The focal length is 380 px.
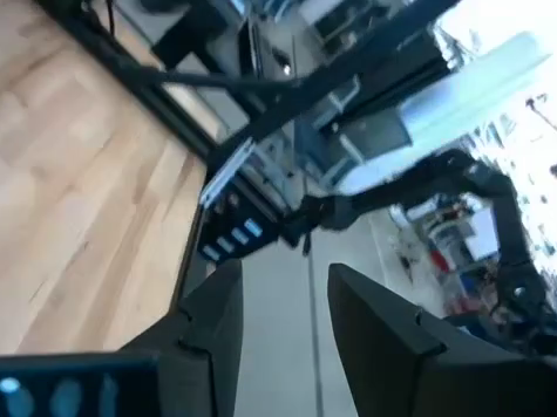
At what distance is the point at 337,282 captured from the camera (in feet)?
0.342

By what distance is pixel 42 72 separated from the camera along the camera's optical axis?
66.5 centimetres

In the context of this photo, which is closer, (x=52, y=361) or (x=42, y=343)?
(x=52, y=361)

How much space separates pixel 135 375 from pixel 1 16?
85.5cm

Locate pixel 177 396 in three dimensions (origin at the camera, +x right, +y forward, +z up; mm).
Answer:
(-11, 42, -21)

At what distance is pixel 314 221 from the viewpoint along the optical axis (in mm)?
1096

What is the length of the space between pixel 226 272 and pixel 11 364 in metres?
0.063

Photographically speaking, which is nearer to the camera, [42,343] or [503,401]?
[503,401]

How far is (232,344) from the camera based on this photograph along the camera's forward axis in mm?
82

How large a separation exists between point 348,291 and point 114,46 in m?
0.972

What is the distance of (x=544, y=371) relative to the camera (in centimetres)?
4.0

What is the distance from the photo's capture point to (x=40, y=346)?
414 millimetres

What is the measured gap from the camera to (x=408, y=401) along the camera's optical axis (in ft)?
0.216

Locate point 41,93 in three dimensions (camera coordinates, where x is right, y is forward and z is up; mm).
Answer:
(-414, 637, 202)

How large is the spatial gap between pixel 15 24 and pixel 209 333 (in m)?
0.849

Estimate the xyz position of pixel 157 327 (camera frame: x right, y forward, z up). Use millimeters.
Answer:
(-21, 65, -21)

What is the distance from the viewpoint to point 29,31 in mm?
696

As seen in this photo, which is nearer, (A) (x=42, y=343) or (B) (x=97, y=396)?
(B) (x=97, y=396)

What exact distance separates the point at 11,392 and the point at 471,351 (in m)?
0.064

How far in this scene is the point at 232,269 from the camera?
0.320 ft
